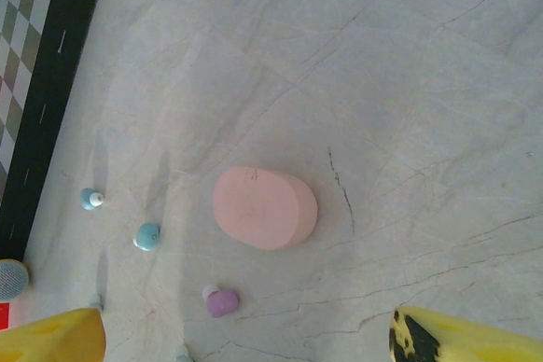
Query: Should the hand be moved left or right to match up with the pink earbud located at [222, 301]?
Result: For the pink earbud located at [222, 301], it's left.
Query: how far forward along the gripper's pointing direction is the pink earbud located at [222, 301] relative to the finger tips
Result: 10 cm forward.
Query: For the fingertips to meet the chessboard located at [42, 3], what sideways, vertical and forward/back shift is required?
Result: 19 cm left, 8 cm up and 32 cm forward to get there.
Query: aligned with the pale pink oval case located at [266, 208] within 0.9 cm? Reply YES or NO.
Result: NO.
Query: If the hand keeps moving straight where it points, how far until the fingertips are level with the pale pink oval case located at [266, 208]?
Result: 9 cm or so.
